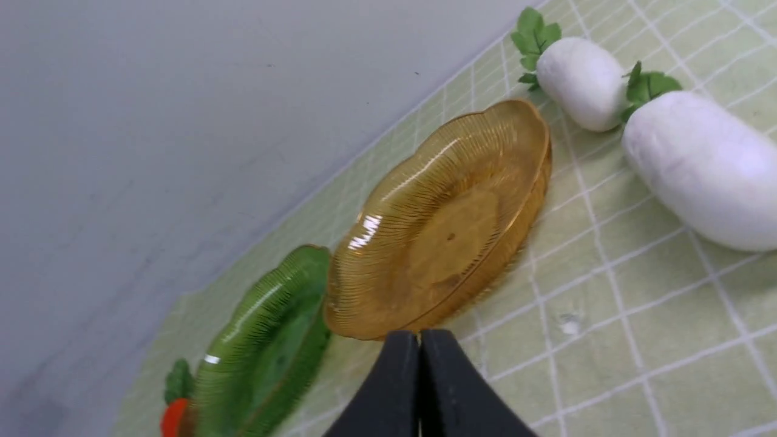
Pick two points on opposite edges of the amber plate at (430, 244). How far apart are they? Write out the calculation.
Actual size ≈ 23.9 cm
Opposite edges: (336, 333), (546, 123)
Size in pixels = √((546 - 336)² + (333 - 123)²) = 297 px
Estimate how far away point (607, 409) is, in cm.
27.7
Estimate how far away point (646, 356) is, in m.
0.279
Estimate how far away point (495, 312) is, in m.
0.386
